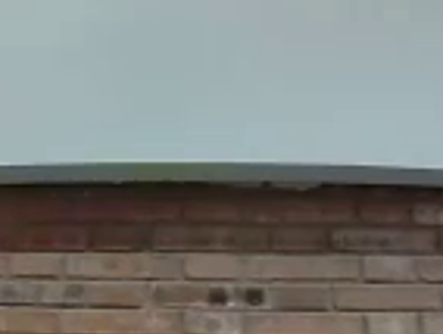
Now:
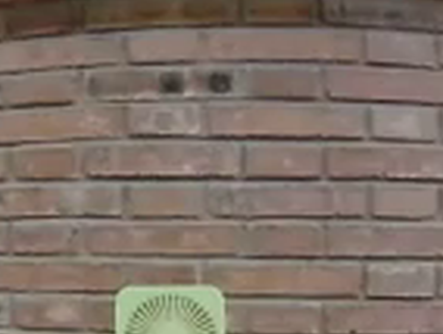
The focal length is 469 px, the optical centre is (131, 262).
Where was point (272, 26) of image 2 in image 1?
[294, 253]
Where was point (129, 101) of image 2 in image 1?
[185, 308]
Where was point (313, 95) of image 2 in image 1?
[324, 306]
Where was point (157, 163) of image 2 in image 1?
out of view
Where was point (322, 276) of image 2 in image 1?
out of view
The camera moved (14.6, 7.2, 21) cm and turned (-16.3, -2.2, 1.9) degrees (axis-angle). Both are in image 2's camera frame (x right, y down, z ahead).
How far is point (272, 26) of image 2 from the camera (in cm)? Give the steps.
Match in image 1: (294, 253)
Lens distortion: too large to triangulate
Depth by eye ≈ 65.6 cm
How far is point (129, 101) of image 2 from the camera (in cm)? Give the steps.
Match in image 1: (185, 308)
Lens distortion: too large to triangulate
Depth by eye ≈ 69.8 cm
